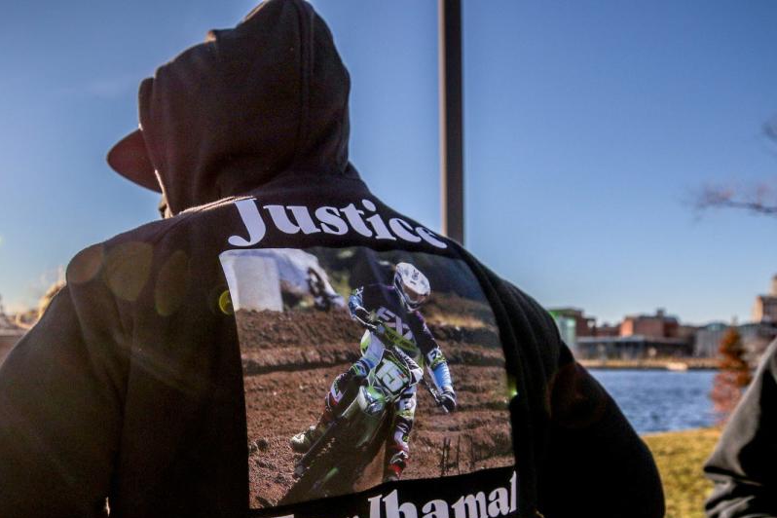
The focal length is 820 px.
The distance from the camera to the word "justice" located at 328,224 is 0.806 meters.
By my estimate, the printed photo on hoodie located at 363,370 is 0.761 meters from the camera.
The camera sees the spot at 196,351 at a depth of 0.725 meters.
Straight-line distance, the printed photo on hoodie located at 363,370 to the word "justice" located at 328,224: 0.151 meters.
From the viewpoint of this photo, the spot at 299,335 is 0.743 meters away.
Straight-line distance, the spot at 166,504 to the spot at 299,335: 0.188 meters.
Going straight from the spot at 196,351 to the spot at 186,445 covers 0.083 meters.
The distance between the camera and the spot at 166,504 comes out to 0.707 meters.
